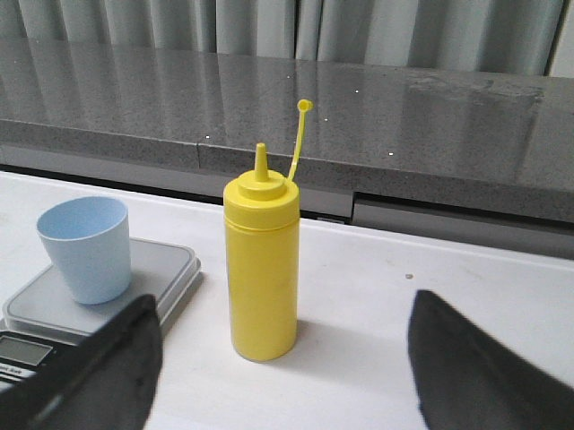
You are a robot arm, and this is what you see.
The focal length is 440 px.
<question>Distance the end effector must still advance to draw even with the scale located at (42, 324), in mm? Digits only.</question>
<answer>232</answer>
<question>Tell me whether the scale is left or right of the end effector.</question>
<answer>left</answer>
<question>how far left-right is the yellow bottle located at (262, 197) relative to the hand
(in mm)</question>
<answer>left by 22</answer>
<question>How much further along its pointing direction must the tool tip go to reach the level of the yellow bottle, in mm? Digits only.</question>
<answer>219</answer>
